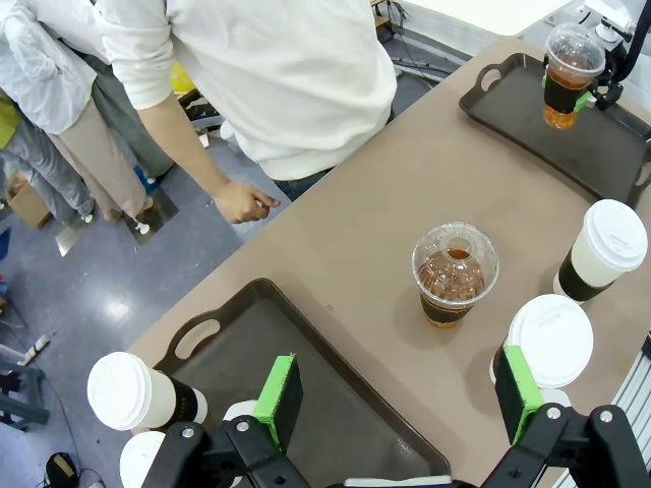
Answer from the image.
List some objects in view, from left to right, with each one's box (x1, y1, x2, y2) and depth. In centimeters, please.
1. cardboard box: [7, 184, 51, 228], 196.4 cm
2. black tray: [156, 279, 451, 486], 43.8 cm
3. clear plastic cup: [412, 222, 499, 328], 36.7 cm
4. black tray: [459, 53, 651, 208], 54.5 cm
5. clear plastic cup: [543, 23, 605, 129], 36.8 cm

